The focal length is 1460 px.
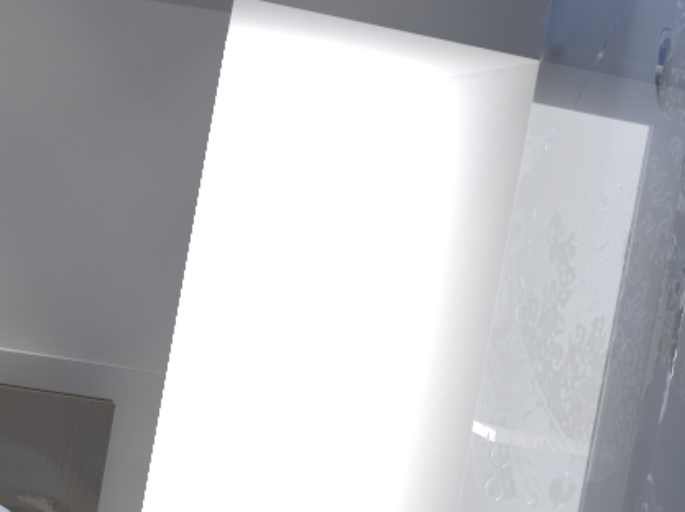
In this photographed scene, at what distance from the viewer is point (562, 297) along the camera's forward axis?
156 inches

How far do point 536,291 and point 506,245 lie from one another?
30 cm

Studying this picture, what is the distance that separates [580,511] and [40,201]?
1680mm

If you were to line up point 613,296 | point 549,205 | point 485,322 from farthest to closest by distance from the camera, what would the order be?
point 485,322, point 549,205, point 613,296

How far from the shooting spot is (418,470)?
4.86 metres

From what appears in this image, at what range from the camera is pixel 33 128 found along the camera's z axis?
4030mm

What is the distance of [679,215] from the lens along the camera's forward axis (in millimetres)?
3379

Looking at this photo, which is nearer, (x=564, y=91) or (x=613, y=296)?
(x=613, y=296)

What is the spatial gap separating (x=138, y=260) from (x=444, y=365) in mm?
1174

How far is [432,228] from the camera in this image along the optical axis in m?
5.12

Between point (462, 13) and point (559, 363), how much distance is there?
3.63ft

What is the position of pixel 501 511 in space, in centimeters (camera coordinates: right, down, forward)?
(44, 71, 410)

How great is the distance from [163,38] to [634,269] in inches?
57.9

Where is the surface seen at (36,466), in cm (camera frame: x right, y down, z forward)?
(-82, 57, 387)

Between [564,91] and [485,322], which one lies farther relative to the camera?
[485,322]

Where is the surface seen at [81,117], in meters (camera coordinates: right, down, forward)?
(-0.74, -0.39, 4.06)

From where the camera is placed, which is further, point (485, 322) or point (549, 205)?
point (485, 322)

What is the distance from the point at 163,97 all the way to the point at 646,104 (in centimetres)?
134

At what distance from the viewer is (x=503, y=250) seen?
4.47 meters

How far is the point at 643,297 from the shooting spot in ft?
11.6

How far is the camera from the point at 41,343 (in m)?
4.07

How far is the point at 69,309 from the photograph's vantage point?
13.4ft

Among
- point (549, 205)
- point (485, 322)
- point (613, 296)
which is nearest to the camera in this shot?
point (613, 296)
